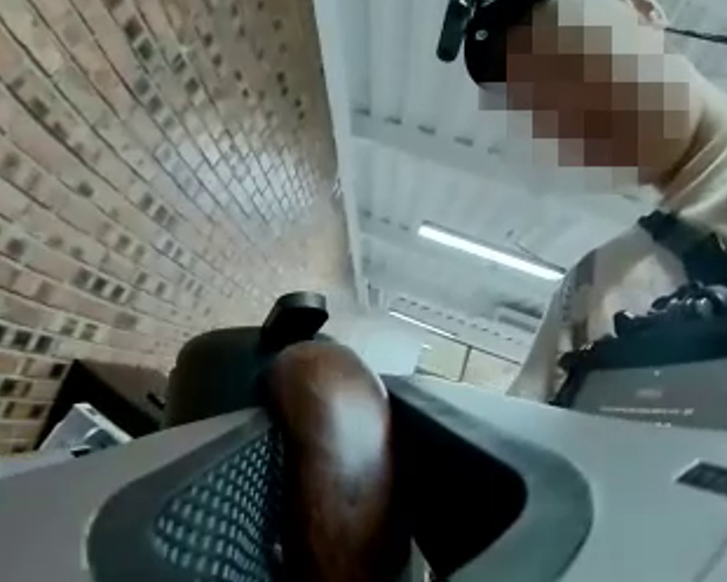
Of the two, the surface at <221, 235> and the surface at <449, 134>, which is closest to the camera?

The surface at <221, 235>.

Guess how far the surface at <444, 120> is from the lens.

6.9 ft.

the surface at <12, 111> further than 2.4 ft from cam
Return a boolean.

False

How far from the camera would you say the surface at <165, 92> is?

2.2 ft.

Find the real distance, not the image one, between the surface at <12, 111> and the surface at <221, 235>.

2.8 ft.

